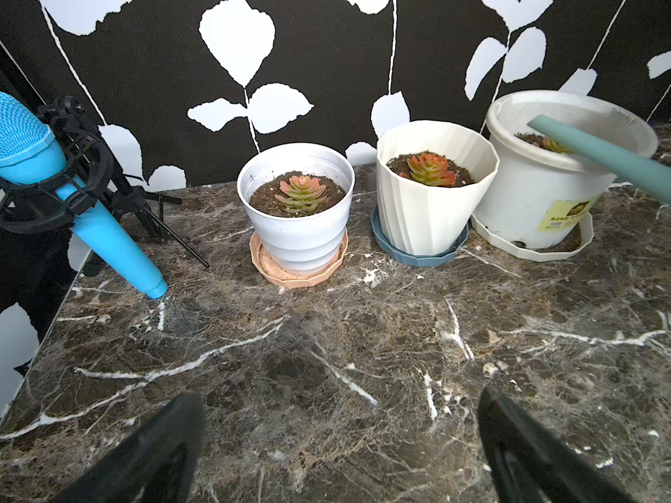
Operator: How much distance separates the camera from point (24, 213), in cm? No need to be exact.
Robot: 23
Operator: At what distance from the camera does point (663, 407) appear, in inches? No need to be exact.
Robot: 10
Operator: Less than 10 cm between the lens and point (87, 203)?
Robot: no
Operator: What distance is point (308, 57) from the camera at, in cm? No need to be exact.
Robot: 42
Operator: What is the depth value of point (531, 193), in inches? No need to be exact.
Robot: 13
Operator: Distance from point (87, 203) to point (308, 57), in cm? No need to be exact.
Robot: 34
